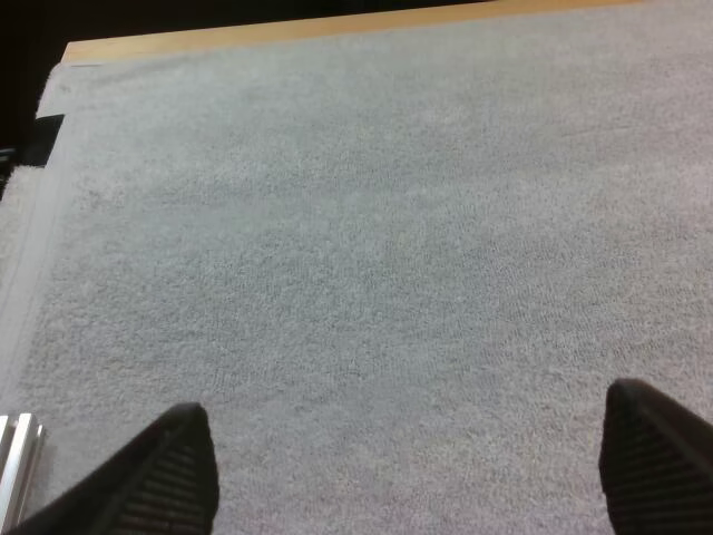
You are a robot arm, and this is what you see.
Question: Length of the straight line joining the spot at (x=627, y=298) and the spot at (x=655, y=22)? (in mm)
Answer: 303

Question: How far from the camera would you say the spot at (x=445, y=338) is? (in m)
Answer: 0.38

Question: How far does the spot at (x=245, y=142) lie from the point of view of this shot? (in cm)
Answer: 50

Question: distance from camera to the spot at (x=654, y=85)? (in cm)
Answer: 52

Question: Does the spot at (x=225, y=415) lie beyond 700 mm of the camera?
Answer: no

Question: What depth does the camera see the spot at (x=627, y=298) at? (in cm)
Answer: 39

